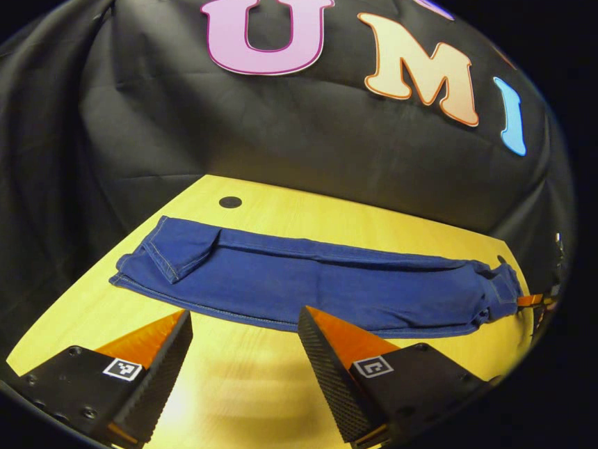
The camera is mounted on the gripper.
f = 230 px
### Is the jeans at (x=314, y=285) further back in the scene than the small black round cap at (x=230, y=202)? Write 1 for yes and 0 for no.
0

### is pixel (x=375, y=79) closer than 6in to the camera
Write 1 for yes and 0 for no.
0

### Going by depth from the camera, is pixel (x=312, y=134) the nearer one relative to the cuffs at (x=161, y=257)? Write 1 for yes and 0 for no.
0

